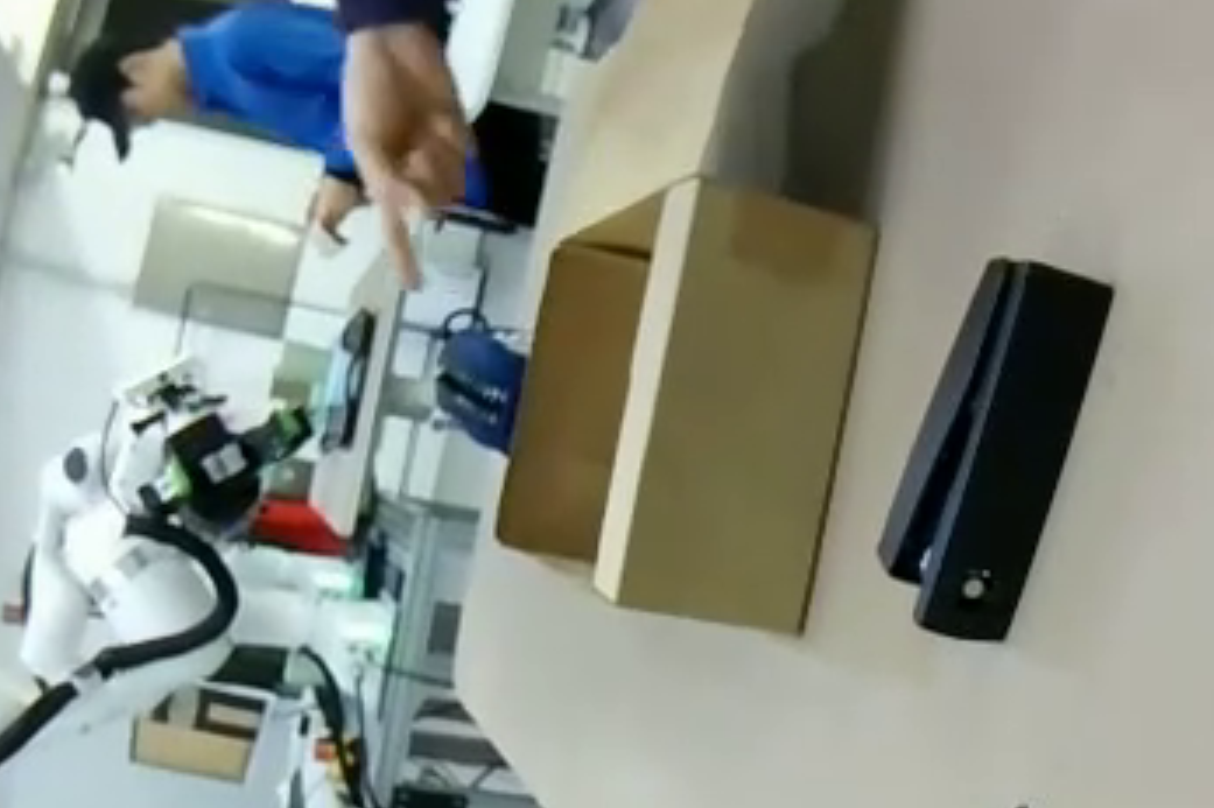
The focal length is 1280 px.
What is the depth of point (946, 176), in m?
0.494
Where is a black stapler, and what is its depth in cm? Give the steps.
Location: (988, 459)
Opposite edges: (932, 631), (1045, 267)
Span in the image = sqrt((1045 - 932)^2 + (631 - 267)^2) = 381 px
Actual span: about 12.1 cm
Distance from the camera = focal length * actual span / span in the image = 1280 * 12.1 / 381 = 40.7 cm
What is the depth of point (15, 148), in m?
5.513
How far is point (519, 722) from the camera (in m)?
0.965
